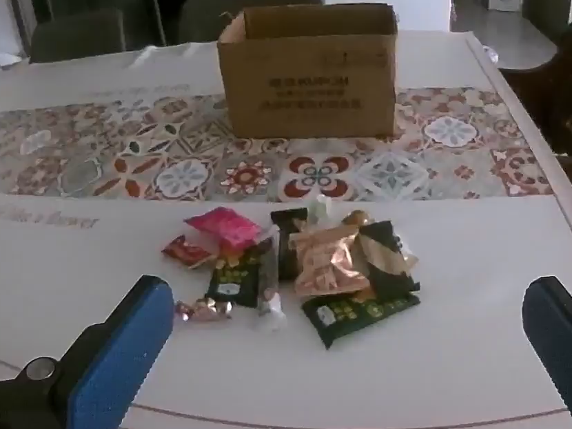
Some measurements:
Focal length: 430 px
Side to side, the width of the box at <306, 71> is about 23 centimeters.
Measured point to point, the green packet at <336, 316> and the box at <306, 71> are 31 centimeters apart.
The distance from the camera to the box at <306, 71> is 53 centimeters.
